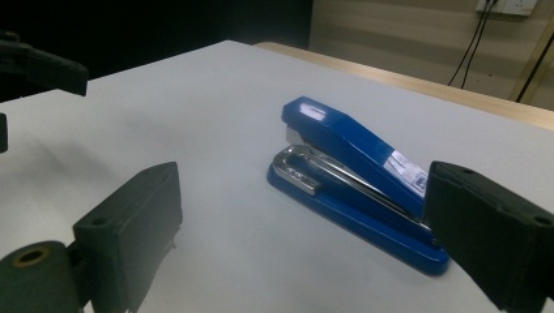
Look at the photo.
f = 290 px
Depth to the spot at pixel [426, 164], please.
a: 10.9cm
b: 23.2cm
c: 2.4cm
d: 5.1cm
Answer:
b
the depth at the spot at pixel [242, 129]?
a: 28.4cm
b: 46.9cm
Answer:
a
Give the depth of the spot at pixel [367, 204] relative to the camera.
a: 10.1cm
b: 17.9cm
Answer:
b
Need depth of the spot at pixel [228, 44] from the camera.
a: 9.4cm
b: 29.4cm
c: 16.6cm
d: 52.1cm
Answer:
d
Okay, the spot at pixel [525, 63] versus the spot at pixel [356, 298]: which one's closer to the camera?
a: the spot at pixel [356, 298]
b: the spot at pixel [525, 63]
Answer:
a
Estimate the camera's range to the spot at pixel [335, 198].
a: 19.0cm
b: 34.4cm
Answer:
a
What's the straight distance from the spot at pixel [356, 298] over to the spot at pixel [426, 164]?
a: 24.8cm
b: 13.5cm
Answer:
b
